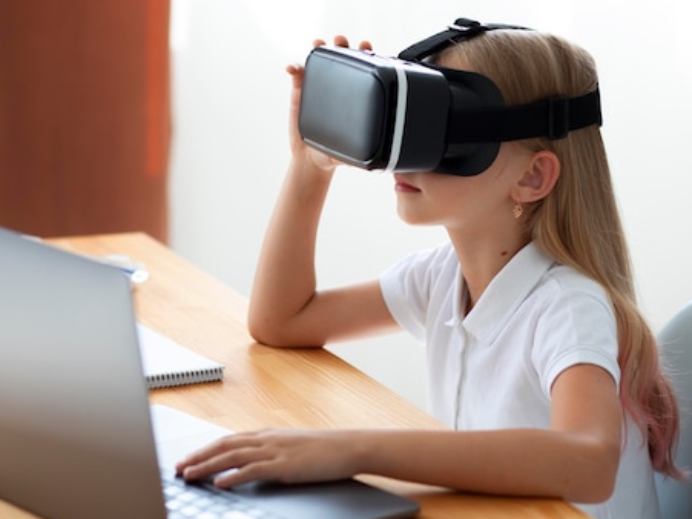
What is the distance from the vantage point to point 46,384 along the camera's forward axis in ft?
3.24

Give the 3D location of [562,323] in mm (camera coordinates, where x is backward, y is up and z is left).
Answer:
(-1355, -62, -212)

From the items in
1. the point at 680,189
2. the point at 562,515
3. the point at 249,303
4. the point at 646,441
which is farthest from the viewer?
the point at 680,189

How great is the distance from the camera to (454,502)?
112 cm

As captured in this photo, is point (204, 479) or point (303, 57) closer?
point (204, 479)

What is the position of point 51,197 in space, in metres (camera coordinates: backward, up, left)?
(-3.15, 0.14, 0.68)

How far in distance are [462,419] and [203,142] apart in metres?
1.77

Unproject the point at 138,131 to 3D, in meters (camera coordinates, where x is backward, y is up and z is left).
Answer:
(-3.15, 0.29, 0.48)

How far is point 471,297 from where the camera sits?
1.54 meters

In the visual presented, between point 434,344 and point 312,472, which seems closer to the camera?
point 312,472

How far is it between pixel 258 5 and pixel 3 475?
2.13 meters

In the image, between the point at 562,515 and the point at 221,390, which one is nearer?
the point at 562,515

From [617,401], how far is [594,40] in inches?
68.5

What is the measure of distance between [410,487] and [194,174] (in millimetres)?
2129

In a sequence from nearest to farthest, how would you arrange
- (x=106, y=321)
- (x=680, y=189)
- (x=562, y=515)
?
(x=106, y=321) < (x=562, y=515) < (x=680, y=189)

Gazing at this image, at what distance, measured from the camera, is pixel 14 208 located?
314 centimetres

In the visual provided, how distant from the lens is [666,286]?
2.99m

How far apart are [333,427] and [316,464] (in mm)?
217

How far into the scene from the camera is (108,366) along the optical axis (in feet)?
3.03

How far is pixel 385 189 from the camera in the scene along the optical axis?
119 inches

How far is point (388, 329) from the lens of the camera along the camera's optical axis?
1.67 m

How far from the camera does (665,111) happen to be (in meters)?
2.90

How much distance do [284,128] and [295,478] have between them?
2059 millimetres
